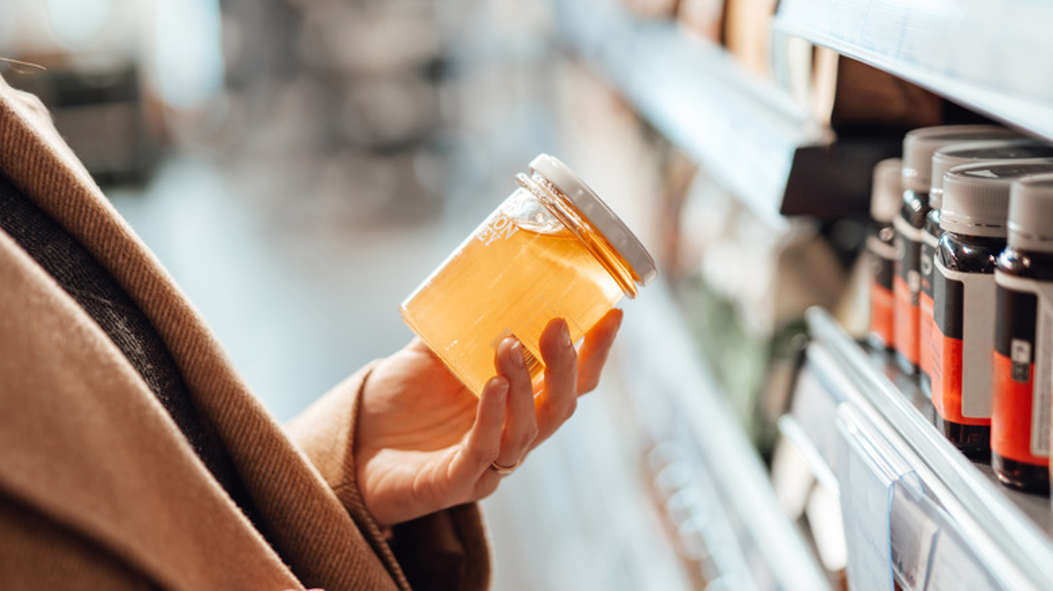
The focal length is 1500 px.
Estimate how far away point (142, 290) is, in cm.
58.6
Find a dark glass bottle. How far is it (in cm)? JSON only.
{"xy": [914, 226], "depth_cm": 61.2}
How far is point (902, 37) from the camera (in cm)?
54.5
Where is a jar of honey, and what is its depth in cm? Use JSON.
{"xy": [527, 275], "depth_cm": 59.0}
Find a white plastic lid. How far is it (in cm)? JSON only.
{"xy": [598, 215], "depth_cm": 59.3}
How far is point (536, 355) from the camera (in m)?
0.60
